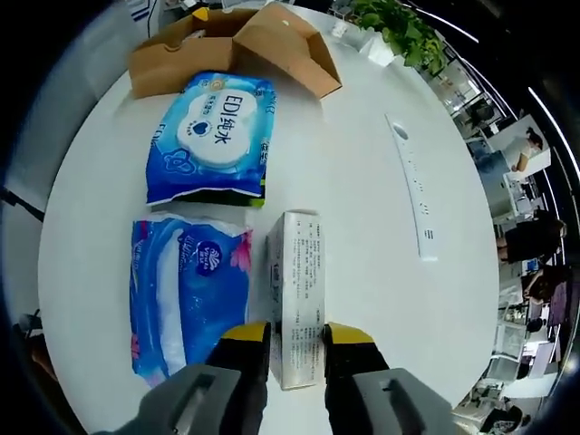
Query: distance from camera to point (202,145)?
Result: 14 cm
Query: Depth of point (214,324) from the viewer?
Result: 9 cm
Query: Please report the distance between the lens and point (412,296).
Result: 22 cm
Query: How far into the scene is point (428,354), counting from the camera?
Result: 21 cm
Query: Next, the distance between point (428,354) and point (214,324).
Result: 32 cm
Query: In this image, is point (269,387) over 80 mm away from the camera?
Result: yes
